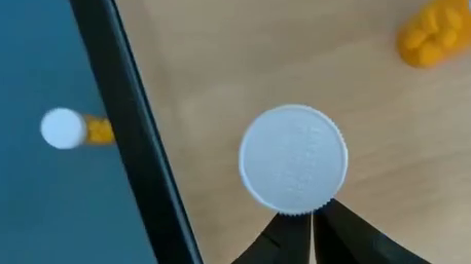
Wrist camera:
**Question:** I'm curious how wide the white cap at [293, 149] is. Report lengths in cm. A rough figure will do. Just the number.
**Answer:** 3

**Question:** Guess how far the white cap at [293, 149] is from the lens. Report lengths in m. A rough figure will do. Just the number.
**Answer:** 0.08

